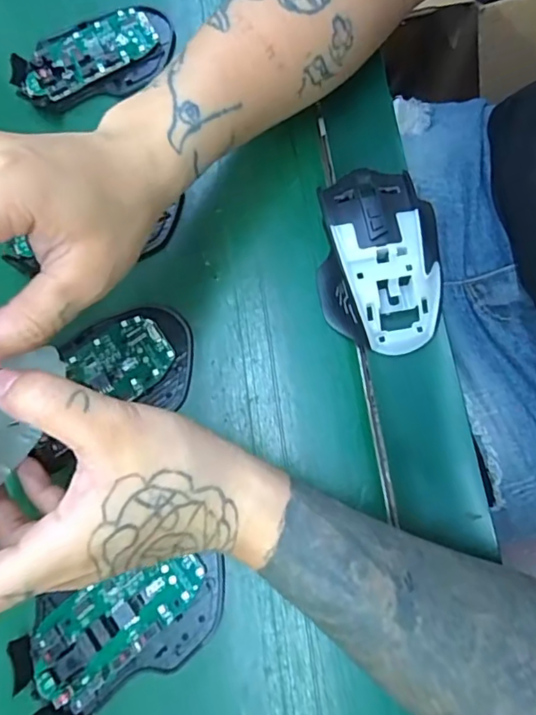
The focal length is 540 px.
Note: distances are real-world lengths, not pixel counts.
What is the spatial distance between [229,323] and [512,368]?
256mm

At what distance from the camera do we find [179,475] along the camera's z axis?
0.229 m

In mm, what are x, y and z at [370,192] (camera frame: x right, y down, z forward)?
(65, -104, 328)

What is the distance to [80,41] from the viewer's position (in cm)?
38.7

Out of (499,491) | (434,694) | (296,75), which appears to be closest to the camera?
(434,694)

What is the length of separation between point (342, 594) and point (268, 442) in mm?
105

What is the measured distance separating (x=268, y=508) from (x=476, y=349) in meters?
0.294

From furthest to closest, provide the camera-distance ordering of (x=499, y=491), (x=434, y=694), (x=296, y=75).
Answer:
1. (x=499, y=491)
2. (x=296, y=75)
3. (x=434, y=694)

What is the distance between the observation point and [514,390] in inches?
17.54

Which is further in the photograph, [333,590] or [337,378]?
[337,378]

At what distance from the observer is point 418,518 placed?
1.001ft

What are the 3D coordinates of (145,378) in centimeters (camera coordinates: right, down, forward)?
(-7.2, 1.1, 33.1)

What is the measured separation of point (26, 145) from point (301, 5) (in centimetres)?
17.0

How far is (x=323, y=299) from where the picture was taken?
1.083ft

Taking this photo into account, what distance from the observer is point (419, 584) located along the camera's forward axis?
23.9 centimetres

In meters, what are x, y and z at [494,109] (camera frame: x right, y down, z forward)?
(0.225, -0.246, 0.504)

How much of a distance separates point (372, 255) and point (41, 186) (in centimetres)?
17.5

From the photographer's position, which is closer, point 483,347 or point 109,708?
point 109,708

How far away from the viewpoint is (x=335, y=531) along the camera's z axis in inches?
9.57

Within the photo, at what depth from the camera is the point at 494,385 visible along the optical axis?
1.462ft

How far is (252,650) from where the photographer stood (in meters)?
0.302

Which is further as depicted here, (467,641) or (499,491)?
(499,491)

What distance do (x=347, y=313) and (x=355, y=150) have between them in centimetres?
12.3
